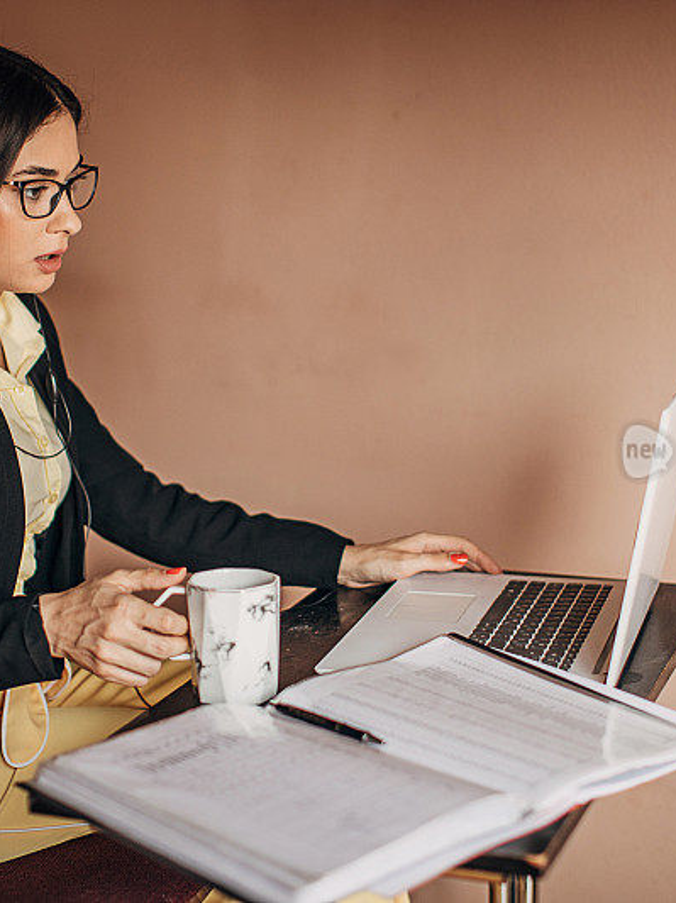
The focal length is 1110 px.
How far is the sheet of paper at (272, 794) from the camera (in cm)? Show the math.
Edge pixels: (31, 784), (513, 812)
Physical size across the line of sight: about 34.8 cm
Size in pixels = sqrt((513 - 31)^2 + (812 - 784)^2) = 483 px
Depth = focal length * physical size / size in pixels = 1110 * 34.8 / 483 = 80.0 cm
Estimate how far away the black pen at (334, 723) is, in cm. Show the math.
Edge pixels: (273, 705), (382, 743)
Physical size across the line of sight: about 9.6 cm
Size in pixels = sqrt((382 - 273)^2 + (743 - 705)^2) = 115 px
Depth = focal length * physical size / size in pixels = 1110 * 9.6 / 115 = 92.7 cm
